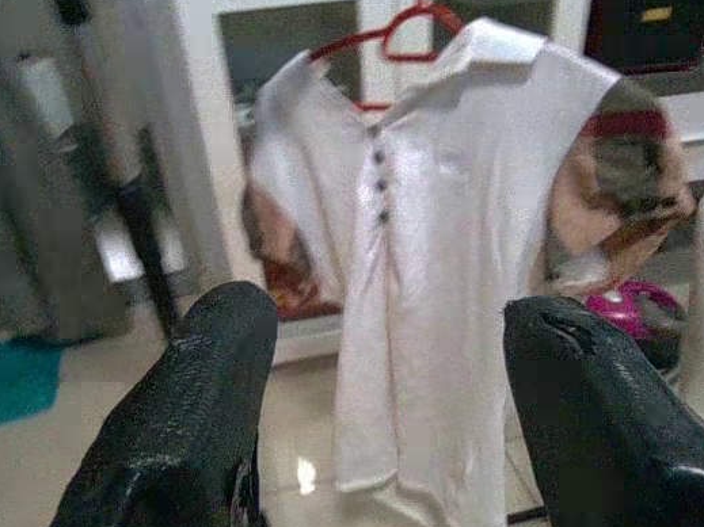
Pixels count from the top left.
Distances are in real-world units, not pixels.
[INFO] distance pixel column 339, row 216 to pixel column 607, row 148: 0.260m
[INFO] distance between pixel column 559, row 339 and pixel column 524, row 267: 0.416m
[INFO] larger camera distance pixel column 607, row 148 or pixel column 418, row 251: pixel column 418, row 251
